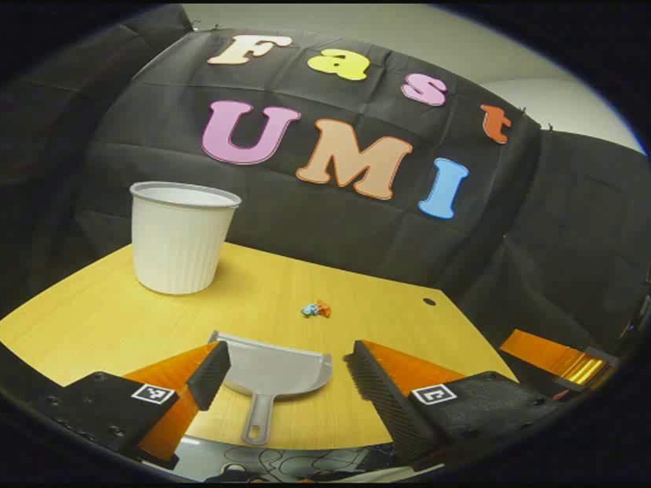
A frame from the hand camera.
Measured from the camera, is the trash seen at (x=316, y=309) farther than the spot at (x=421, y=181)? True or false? False.
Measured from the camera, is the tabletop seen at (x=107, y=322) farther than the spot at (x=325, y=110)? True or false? False.
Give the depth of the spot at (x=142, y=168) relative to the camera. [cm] 56.1 cm.
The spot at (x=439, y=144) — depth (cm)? 67.3 cm.
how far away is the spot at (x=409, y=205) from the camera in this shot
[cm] 73.1 cm.
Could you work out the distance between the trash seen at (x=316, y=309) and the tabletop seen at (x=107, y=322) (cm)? 38.8 cm.
